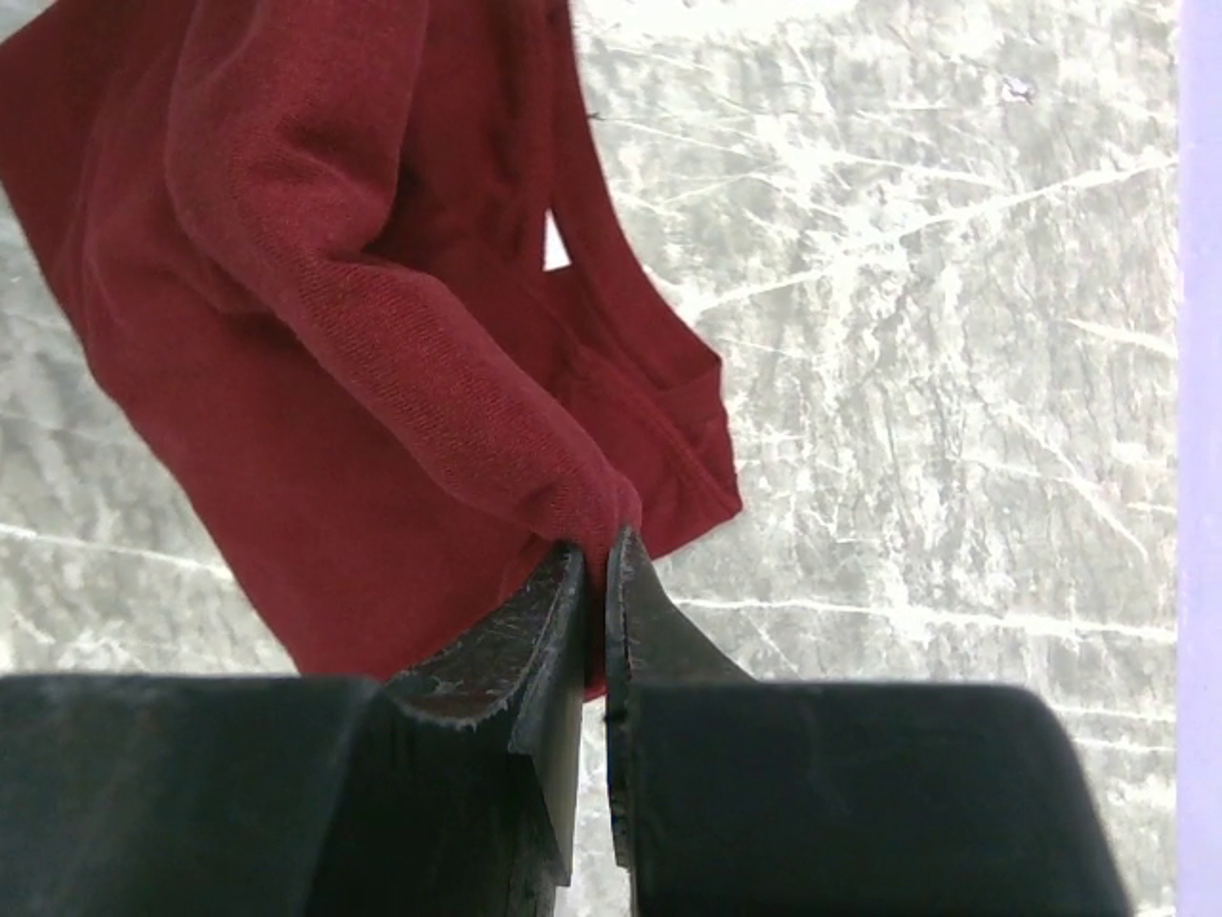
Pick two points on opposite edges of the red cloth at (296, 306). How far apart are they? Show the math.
Actual size ≈ 18.8 cm
Edges: (106, 390), (600, 172)
Size in the image = √((600 − 106)² + (390 − 172)²) = 540 px
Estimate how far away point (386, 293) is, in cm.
14.3
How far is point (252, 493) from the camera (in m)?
0.236
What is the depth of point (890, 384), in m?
0.337
